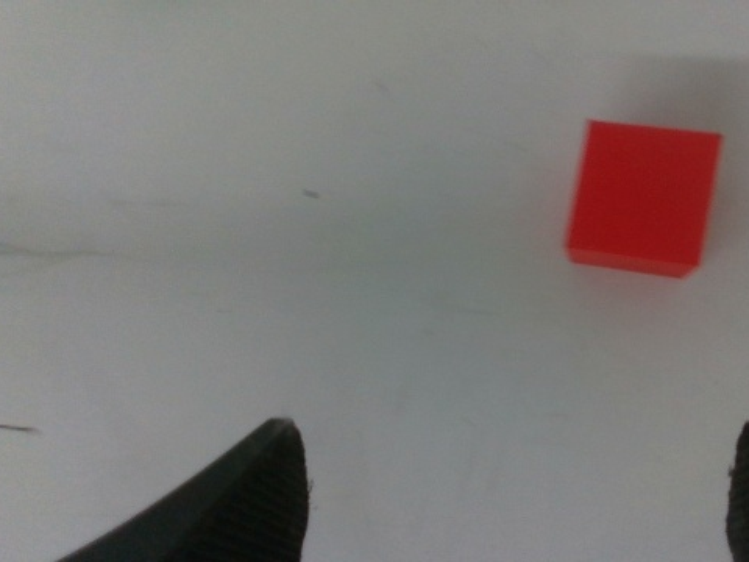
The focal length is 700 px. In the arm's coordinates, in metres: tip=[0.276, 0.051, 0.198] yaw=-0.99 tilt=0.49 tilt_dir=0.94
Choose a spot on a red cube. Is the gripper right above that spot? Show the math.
Red cube: pixel (648, 166)
Where the gripper would land: (578, 400)
Offset right in the picture ≈ 0.029 m
Offset up in the picture ≈ 0.088 m
Picture right, in the arm's axes = (cos(yaw), sin(yaw)) = (cos(-0.99), sin(-0.99)) = (0.549, -0.836)
Picture up, in the arm's axes = (-sin(yaw), cos(yaw)) = (0.836, 0.549)
Move = offset right * picture right + offset up * picture up = 0.029 * (0.549, -0.836) + 0.088 * (0.836, 0.549) = (0.089, 0.024) m
New position = tip + move = (0.276, 0.051) + (0.089, 0.024) = (0.365, 0.075) m
Length of the move = sqrt(0.089^2 + 0.024^2) = 0.092 m
Lined up (within 0.02 m)? 0.092 >= 0.02, so no
